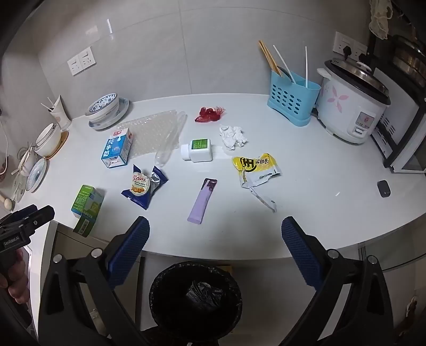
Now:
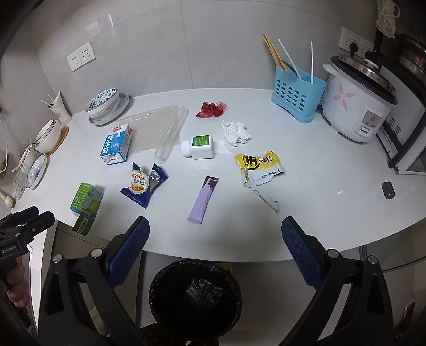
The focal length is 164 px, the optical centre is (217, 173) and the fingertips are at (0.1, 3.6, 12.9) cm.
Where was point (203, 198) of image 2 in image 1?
[202, 199]
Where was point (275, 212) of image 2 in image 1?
[272, 211]
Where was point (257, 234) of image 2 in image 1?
[256, 233]
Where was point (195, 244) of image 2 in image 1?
[195, 244]
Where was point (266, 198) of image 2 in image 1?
[263, 198]
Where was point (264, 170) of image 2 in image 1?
[261, 171]
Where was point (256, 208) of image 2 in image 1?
[254, 208]
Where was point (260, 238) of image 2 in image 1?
[259, 236]
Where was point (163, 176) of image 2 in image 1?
[163, 178]
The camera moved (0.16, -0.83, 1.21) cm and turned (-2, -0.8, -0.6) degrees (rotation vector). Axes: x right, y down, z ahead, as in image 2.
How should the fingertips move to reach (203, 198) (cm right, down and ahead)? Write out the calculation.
Match in image 1: (202, 199)
Lens distortion: small
Without the rotation = (202, 199) rotated by (2, 0.8, 0.6) degrees = (204, 193)
Disparity in y = 193 − 198 = -5 px, too small to triangulate
Depth ≈ 31.9 cm
Right of the camera = (x − centre x) × depth / focal length = (203 − 217) × 31.9 / 164 = -2.7 cm
Down from the camera = (y − centre y) × depth / focal length = (198 − 173) × 31.9 / 164 = 4.9 cm
From the fingertips = (right, down, depth) − fingertips = (-2.7, 4.9, 31.9) − (0.1, 3.6, 12.9) = (-2.8, 1.3, 19.0) cm
Is that point where the fingertips would close? no
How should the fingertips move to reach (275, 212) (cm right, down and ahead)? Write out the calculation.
Match in image 1: (272, 211)
Lens distortion: small
Without the rotation = (272, 211) rotated by (2, 0.8, 0.6) degrees = (274, 206)
Disparity in y = 206 − 212 = -6 px, too small to triangulate
Depth ≈ 29.4 cm
Right of the camera ≈ 11.2 cm
Down from the camera ≈ 7.4 cm
From the fingertips = (right, down, depth) − fingertips = (11.2, 7.4, 29.4) − (0.1, 3.6, 12.9) = (11.1, 3.8, 16.5) cm
Is that point where the fingertips would close? no
